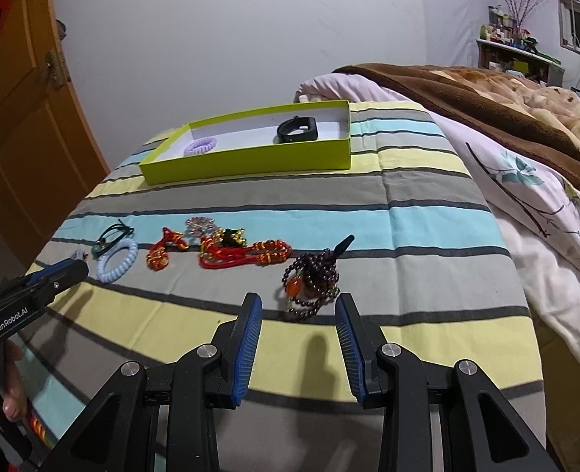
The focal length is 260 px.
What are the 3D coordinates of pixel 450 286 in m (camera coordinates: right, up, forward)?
(0.103, -0.032, 0.143)

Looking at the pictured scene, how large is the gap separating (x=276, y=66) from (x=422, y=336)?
1422mm

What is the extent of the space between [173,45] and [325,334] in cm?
139.9

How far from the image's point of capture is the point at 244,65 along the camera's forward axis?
3.669 ft

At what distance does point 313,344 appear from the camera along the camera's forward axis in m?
0.139

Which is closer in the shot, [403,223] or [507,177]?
[403,223]

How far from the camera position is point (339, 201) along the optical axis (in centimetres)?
22.5

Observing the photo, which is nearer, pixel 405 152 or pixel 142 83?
pixel 405 152

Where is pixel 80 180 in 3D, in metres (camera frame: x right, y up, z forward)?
(-0.959, 0.253, 0.883)

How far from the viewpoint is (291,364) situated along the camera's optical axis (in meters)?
0.132

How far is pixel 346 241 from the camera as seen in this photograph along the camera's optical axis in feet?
0.604

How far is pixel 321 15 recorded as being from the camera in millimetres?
1032

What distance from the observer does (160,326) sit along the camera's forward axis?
0.162 meters

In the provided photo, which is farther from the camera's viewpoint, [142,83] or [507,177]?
[142,83]

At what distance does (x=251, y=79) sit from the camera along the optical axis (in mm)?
1183

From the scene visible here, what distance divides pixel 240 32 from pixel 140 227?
125.1 cm

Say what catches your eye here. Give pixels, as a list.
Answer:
- dark beaded bracelet [311,286]

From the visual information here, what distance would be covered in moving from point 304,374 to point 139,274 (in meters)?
0.168
